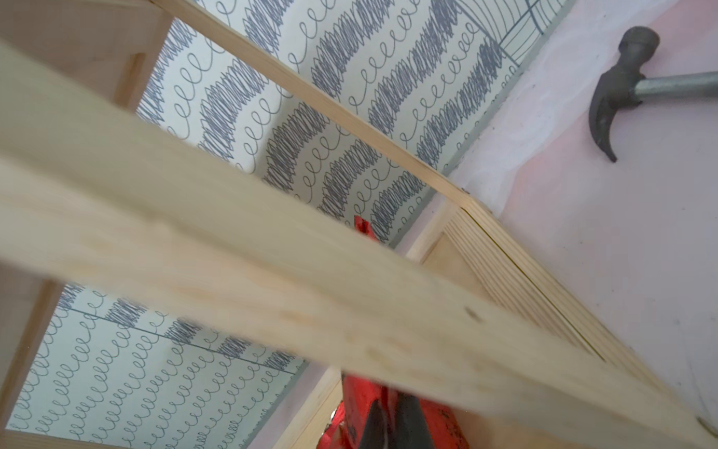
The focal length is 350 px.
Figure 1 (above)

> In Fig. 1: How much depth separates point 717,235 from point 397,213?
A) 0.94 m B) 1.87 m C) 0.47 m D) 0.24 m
D
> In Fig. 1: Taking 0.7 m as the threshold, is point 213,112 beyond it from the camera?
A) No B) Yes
A
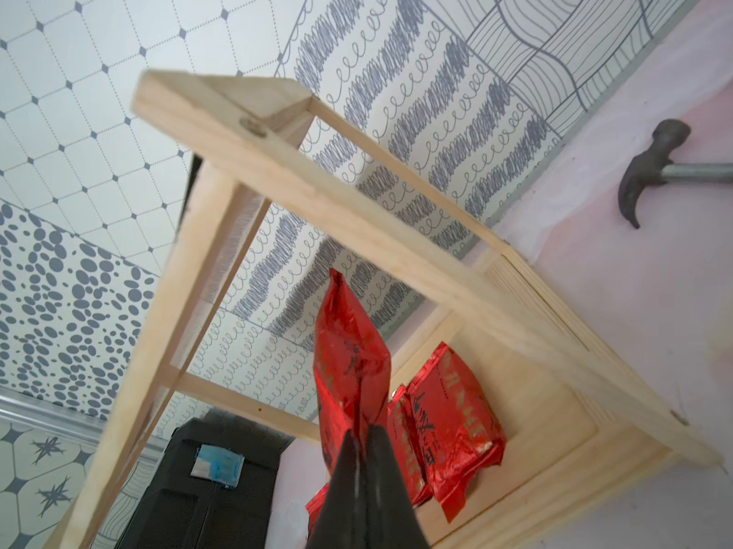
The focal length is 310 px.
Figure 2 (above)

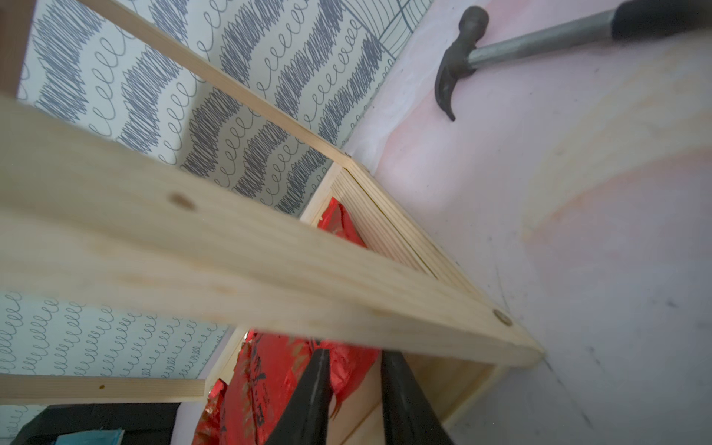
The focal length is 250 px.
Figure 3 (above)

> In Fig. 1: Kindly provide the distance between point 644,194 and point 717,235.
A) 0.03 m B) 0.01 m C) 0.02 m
A
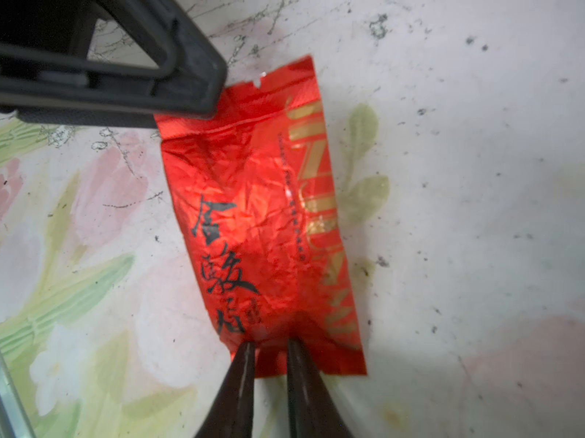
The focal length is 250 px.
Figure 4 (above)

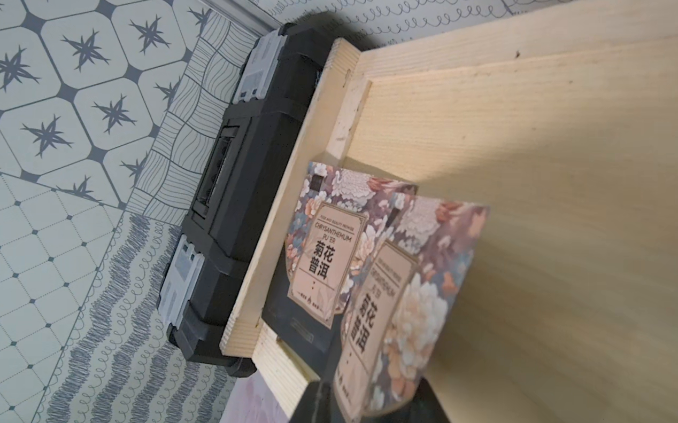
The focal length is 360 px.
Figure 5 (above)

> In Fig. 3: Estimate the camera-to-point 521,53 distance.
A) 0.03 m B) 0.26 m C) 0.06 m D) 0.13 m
D
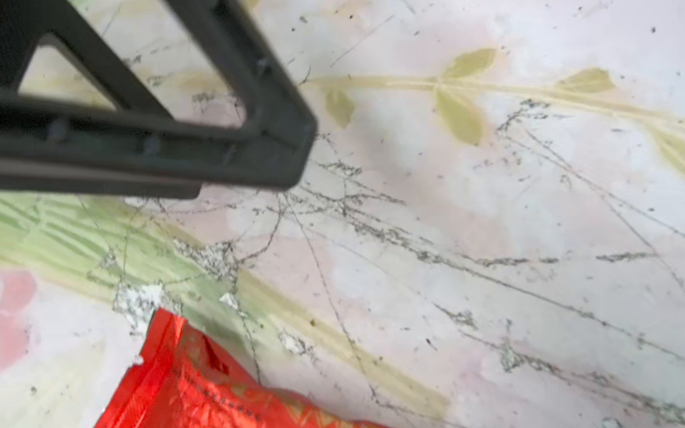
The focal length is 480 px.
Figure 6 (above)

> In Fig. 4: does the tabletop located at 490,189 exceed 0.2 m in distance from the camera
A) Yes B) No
B
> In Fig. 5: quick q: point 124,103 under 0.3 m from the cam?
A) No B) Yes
A
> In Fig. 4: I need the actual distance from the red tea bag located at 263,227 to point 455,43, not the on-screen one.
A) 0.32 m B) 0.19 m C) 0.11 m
C
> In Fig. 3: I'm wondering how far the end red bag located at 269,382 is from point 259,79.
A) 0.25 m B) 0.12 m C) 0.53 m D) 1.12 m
A
